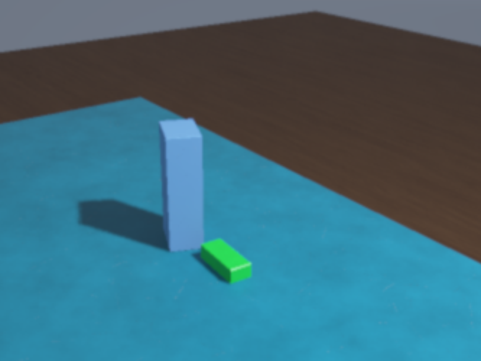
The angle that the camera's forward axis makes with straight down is 66°.
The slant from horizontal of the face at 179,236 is 90°.
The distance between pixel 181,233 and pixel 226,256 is 6.4 cm.
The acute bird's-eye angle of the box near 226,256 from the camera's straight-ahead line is 33°.
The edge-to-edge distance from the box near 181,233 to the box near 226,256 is 1.5 cm.
